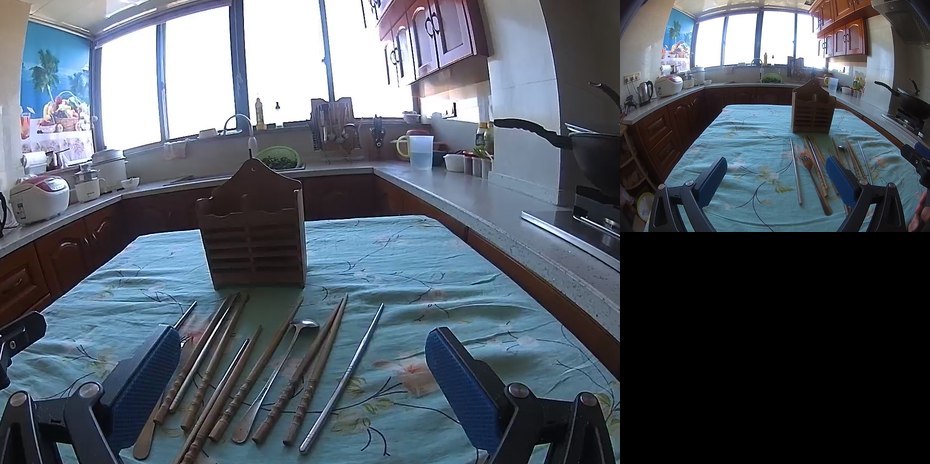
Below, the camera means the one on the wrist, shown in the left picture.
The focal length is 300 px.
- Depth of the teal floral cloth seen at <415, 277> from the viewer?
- 38.9 cm, roughly.
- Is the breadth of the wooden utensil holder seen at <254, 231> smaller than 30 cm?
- Yes.
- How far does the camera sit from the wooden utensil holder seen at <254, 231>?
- That's 38.0 cm.
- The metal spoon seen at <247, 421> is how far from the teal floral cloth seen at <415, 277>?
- I get 29.4 cm.
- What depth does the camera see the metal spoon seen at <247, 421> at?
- I'd say 19.4 cm.
